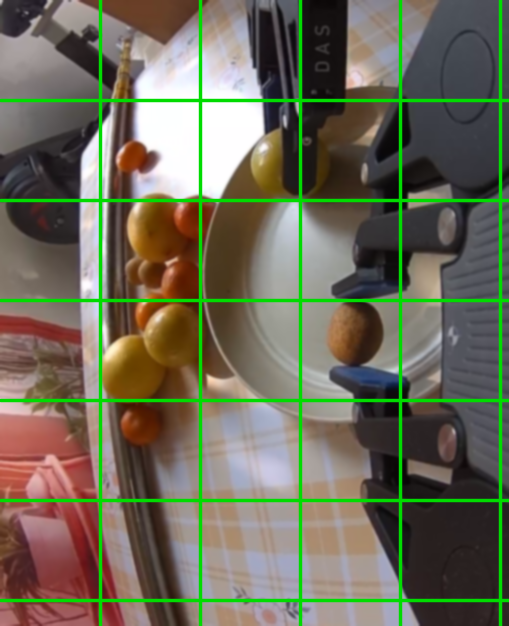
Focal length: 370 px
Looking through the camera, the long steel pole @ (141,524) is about 28 cm away.
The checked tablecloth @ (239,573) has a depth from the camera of 23 cm.
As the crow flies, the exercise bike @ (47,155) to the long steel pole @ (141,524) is 117 cm.
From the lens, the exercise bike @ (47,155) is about 100 cm away.
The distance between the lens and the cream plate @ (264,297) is 24 cm.
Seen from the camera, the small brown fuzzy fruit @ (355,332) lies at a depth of 14 cm.
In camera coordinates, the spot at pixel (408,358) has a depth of 17 cm.
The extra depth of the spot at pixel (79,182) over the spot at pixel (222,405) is 87 cm.
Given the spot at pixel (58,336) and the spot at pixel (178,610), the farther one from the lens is the spot at pixel (58,336).
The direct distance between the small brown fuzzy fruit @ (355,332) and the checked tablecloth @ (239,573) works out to 21 cm.
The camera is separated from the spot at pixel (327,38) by 11 cm.
